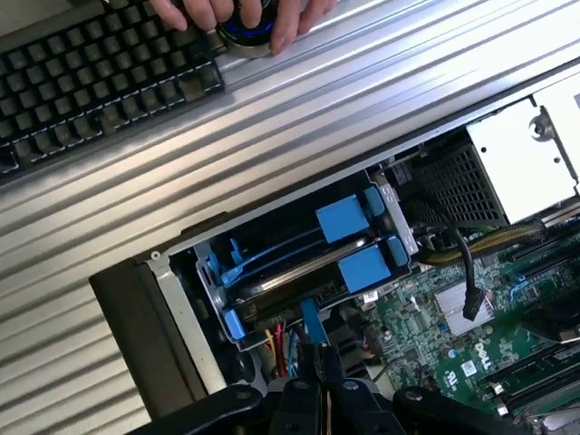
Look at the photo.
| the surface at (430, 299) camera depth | 13.7 in |
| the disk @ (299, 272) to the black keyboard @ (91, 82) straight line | 10.9 in |
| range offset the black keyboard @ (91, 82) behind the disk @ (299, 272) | 4.6 in |
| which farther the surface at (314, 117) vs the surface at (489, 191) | The surface at (314, 117) |
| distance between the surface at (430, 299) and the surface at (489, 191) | 6.8 in |
